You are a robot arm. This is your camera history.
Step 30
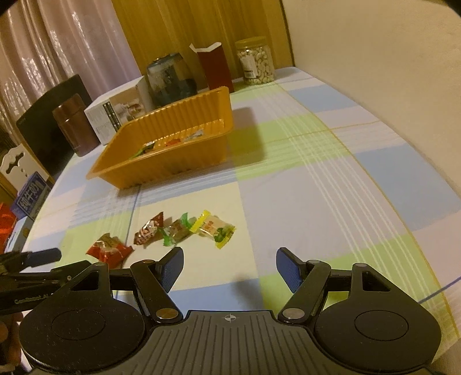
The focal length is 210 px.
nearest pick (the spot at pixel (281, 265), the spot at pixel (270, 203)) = The spot at pixel (281, 265).
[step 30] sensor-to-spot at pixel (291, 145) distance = 322 millimetres.
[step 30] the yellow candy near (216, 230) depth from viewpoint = 235 millimetres.
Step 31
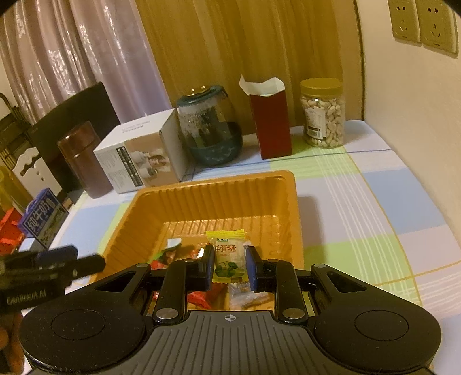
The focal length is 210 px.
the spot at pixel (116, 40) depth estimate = 956 millimetres.
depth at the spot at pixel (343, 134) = 410 millimetres.
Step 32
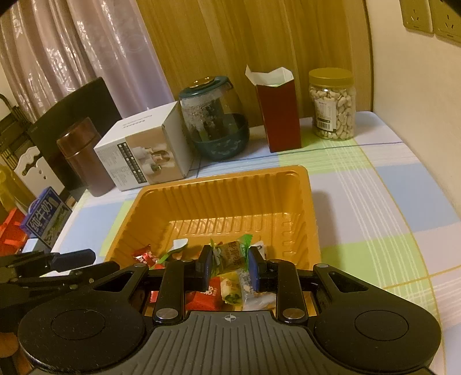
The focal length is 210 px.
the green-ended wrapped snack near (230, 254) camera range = 141 millimetres.
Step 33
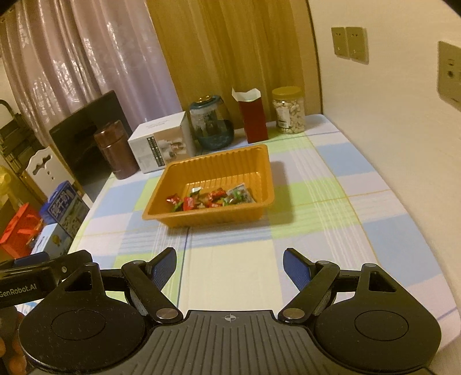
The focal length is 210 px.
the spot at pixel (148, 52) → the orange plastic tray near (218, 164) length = 1261 millimetres.
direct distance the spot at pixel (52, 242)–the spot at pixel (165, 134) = 710 millimetres.
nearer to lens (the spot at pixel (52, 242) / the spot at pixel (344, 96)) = The spot at pixel (344, 96).
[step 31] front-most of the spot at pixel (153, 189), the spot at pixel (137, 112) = The spot at pixel (153, 189).
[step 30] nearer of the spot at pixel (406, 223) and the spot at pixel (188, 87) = The spot at pixel (406, 223).
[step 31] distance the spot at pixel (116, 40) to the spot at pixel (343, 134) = 1425 millimetres.
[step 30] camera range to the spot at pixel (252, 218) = 249 millimetres.
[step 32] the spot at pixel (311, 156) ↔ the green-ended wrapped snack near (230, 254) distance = 310 millimetres.
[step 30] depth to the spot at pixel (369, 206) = 211 millimetres.
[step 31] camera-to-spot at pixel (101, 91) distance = 739 millimetres.
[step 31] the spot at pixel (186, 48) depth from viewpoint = 395 millimetres.
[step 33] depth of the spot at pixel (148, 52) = 1172 millimetres.
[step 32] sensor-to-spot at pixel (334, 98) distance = 334 millimetres.
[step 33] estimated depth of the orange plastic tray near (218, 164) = 542 millimetres.
